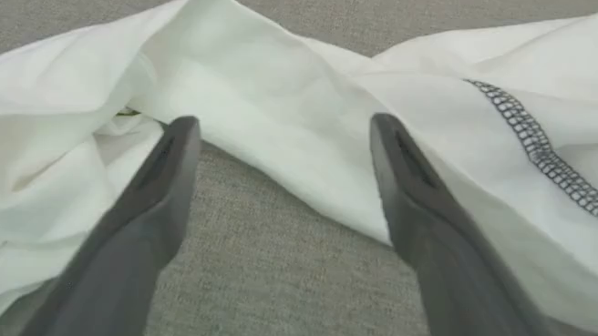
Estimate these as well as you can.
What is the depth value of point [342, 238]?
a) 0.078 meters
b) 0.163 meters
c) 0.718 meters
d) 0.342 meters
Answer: b
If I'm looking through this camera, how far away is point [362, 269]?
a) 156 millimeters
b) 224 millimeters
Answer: a
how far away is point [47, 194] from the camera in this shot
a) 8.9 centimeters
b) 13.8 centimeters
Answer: b
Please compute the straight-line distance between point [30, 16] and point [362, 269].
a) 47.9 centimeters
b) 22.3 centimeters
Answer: b
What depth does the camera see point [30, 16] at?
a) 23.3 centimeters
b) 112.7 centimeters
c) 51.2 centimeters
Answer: a
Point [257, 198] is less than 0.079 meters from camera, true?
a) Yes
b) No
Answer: b
